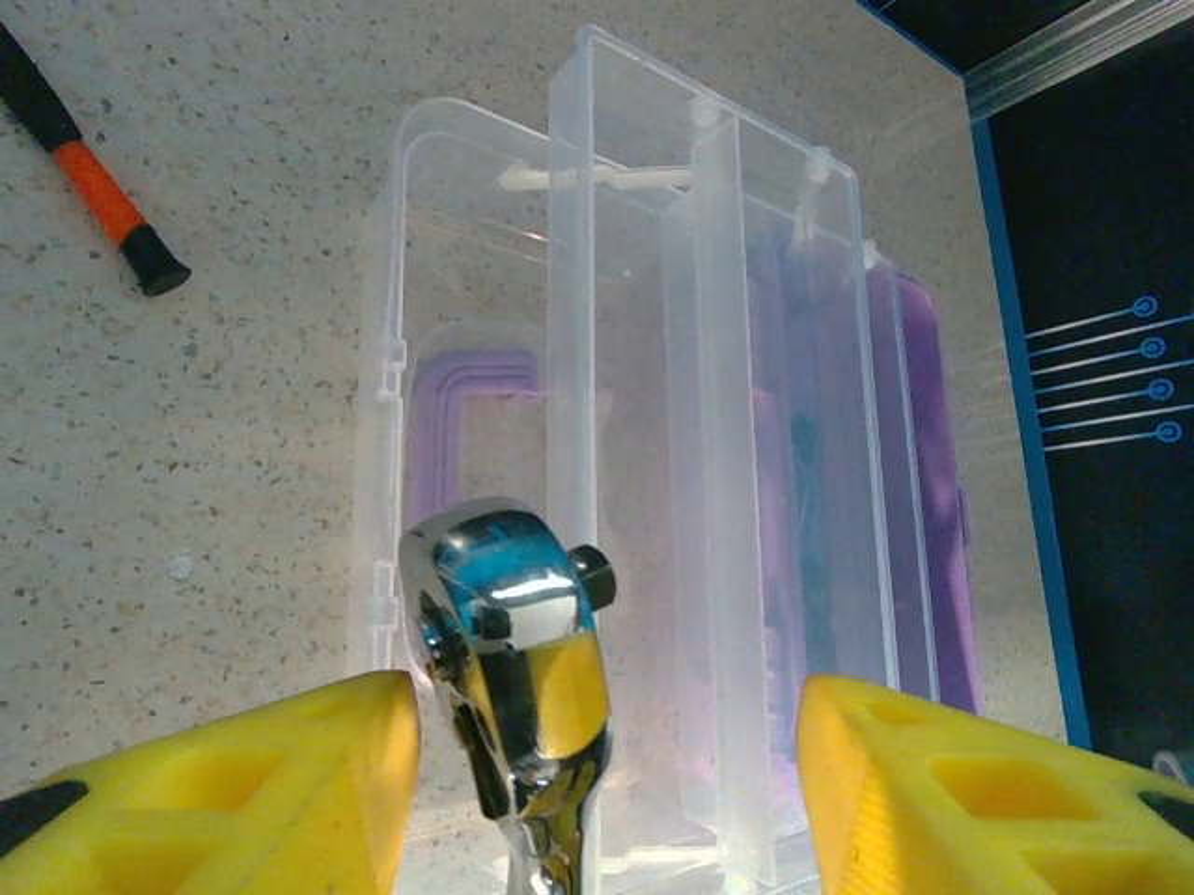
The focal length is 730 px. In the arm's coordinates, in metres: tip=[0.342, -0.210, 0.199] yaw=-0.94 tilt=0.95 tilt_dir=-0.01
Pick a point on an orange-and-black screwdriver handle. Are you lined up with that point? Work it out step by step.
Orange-and-black screwdriver handle: pixel (27, 92)
Going straight down, the gripper lands at: (240, 656)
Offset right in the image ≈ -0.081 m
Offset up in the image ≈ 0.164 m
Image right, in the arm's axes = (cos(yaw), sin(yaw)) = (cos(-0.94), sin(-0.94)) = (0.590, -0.808)
Image up, in the arm's axes = (-sin(yaw), cos(yaw)) = (0.808, 0.590)
Move = offset right × image right + offset up × image up = -0.081 × (0.590, -0.808) + 0.164 × (0.808, 0.590) = (0.085, 0.162) m
Target = tip + move = (0.342, -0.210) + (0.085, 0.162) = (0.427, -0.048) m
Distance to move = √(0.085² + 0.162²) = 0.183 m
Lined up (within 0.02 m)? 0.183 ≥ 0.02, so no
